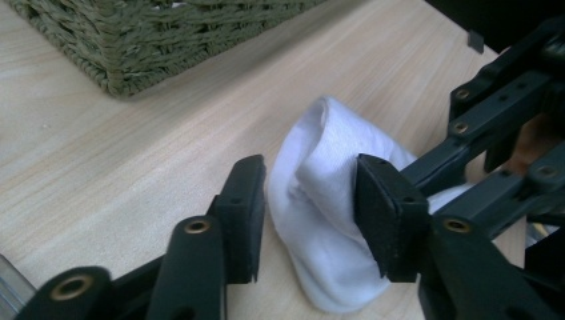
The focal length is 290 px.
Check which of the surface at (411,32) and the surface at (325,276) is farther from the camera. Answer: The surface at (411,32)
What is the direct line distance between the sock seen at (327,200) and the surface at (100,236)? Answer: ~8.4 cm
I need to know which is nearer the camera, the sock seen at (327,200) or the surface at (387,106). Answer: The sock seen at (327,200)
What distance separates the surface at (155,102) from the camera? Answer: ~14.5 cm
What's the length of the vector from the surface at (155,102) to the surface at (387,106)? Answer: ~15.8 cm
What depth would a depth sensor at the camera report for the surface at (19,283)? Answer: ~9.1 cm
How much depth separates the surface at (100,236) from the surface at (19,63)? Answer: ~2.4 cm
